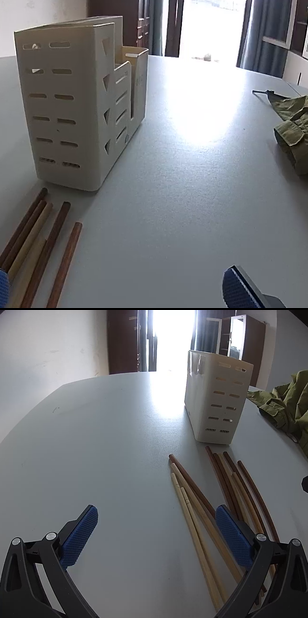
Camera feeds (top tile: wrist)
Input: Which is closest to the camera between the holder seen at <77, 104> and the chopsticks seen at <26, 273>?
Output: chopsticks
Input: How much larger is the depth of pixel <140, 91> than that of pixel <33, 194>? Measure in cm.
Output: 11.2
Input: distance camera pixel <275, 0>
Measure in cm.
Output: 243.2
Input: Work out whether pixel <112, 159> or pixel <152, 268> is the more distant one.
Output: pixel <112, 159>
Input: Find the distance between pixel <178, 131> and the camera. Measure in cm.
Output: 41.5
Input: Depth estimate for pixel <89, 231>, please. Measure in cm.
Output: 22.8
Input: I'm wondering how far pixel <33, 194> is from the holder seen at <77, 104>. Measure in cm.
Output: 11.5
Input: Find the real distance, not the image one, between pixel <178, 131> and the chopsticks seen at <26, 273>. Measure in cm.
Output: 30.2
